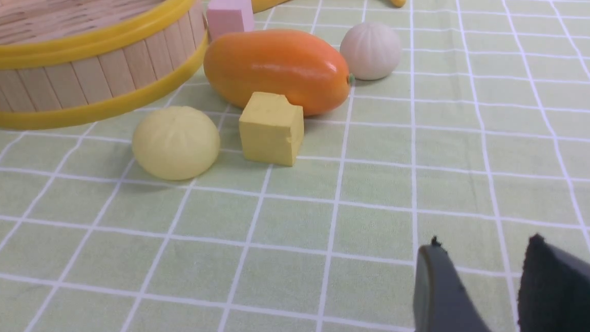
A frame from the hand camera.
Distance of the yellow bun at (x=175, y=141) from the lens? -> Depth: 288 mm.
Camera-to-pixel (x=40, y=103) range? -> 342 mm or so.
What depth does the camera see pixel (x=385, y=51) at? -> Roughly 363 mm.
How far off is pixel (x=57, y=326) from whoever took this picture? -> Estimated at 236 mm.
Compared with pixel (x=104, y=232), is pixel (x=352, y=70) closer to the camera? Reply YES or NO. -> NO
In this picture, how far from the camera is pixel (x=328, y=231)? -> The camera is 269 mm from pixel (x=328, y=231).
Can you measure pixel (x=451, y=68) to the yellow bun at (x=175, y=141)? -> Approximately 237 mm.
